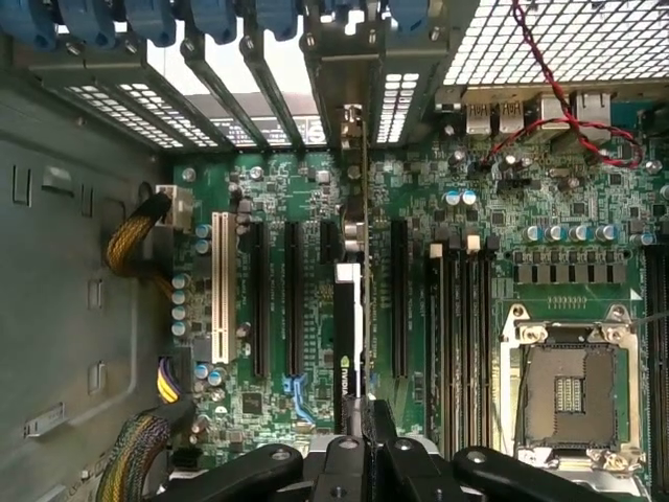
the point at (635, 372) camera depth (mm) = 230
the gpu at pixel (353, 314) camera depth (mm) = 167
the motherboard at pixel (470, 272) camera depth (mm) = 233
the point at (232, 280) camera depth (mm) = 241
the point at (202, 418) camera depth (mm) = 242
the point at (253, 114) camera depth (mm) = 191
